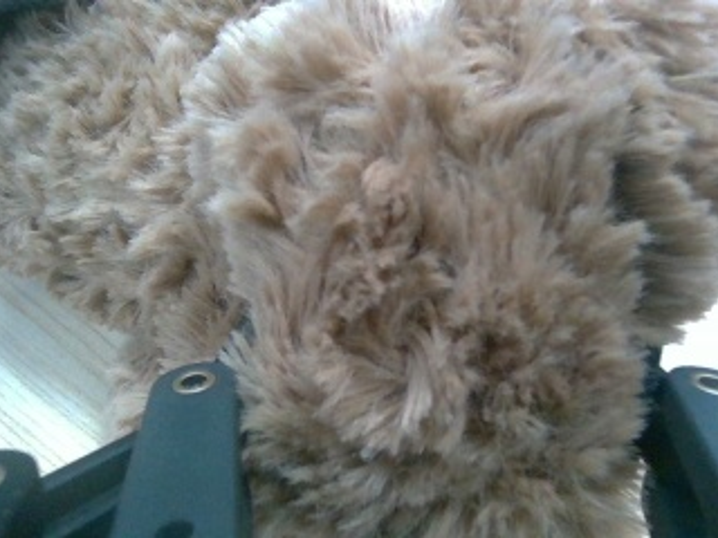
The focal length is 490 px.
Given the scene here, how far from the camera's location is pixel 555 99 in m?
0.06

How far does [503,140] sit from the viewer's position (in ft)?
0.21

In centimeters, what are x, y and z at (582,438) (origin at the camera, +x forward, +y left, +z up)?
(6.6, -3.1, -2.4)

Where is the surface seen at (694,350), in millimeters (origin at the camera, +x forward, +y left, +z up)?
(165, -118, -29)

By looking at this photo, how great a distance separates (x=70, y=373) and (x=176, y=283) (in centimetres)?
10.7

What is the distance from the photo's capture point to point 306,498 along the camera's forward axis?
0.07m

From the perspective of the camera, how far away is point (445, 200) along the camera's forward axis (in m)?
0.07

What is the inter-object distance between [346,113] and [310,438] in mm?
46

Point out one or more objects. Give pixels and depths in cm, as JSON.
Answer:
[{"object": "brown teddy bear", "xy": [411, 258], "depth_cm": 6.5}]

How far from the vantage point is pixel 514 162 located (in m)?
0.06

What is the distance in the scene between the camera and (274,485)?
0.07 meters

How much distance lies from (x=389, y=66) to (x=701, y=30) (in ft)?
0.15

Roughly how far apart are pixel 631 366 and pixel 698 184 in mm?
27

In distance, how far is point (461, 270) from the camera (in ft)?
0.21

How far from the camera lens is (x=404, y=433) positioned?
0.06 m
